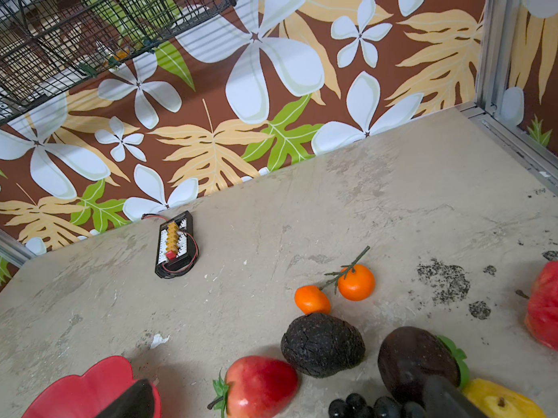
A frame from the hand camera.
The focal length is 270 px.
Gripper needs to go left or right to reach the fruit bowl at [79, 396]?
left
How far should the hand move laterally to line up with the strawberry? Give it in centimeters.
left by 3 cm
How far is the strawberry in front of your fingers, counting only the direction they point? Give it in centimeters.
approximately 11 cm
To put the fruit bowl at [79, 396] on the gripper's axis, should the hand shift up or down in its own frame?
down
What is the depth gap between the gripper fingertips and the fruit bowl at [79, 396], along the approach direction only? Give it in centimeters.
approximately 16 cm
